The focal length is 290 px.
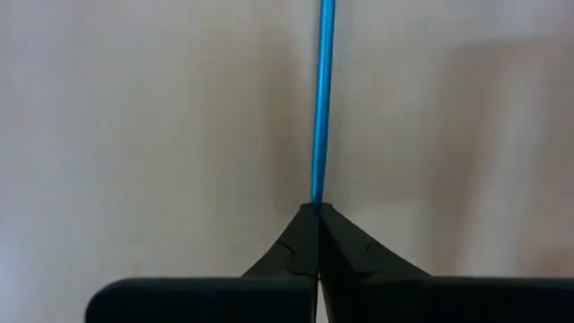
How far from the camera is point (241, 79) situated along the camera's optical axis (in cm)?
9.6

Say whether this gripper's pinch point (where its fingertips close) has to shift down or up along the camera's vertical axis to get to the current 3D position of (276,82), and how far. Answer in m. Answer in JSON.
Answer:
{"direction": "up", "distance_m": 0.046}

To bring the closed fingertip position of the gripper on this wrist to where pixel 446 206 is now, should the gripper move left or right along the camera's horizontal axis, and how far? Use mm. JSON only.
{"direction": "right", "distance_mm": 54}

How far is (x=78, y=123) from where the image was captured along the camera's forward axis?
0.309ft

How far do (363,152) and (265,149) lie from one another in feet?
0.119

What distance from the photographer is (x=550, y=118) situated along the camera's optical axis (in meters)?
0.113

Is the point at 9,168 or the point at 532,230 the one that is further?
the point at 532,230

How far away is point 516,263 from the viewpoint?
0.130 meters

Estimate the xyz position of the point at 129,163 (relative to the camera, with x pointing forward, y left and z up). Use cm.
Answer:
(9.9, 5.5, 0.0)

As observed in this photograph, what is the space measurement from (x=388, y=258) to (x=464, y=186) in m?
0.072

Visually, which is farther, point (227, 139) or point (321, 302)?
point (321, 302)

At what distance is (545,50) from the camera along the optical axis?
10.5cm

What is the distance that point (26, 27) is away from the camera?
8.6cm

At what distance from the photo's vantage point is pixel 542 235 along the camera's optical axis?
12.8 cm

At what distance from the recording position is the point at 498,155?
0.376ft

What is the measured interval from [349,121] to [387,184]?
2.9 centimetres

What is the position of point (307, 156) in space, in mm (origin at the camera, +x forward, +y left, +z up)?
(106, -6, 3)

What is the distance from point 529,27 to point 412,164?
0.063m

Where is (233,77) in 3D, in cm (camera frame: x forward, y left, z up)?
(9.6, 1.8, 2.9)

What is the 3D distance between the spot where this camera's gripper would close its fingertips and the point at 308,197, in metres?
0.007

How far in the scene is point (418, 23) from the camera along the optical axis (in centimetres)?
9.8

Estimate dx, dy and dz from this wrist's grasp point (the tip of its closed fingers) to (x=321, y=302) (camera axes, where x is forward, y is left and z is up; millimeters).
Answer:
(13, -3, -40)

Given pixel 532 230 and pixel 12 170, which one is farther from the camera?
pixel 532 230

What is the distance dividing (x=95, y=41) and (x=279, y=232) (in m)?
0.089

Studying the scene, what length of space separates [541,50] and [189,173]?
0.443ft
